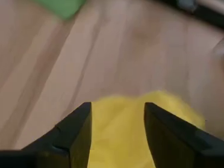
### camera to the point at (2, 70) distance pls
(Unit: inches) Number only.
9.8

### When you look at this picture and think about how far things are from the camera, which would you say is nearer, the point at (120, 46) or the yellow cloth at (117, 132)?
yellow cloth at (117, 132)

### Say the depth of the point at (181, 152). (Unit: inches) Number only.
2.7

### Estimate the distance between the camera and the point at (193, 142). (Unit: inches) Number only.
2.6

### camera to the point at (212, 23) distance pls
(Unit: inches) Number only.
20.1

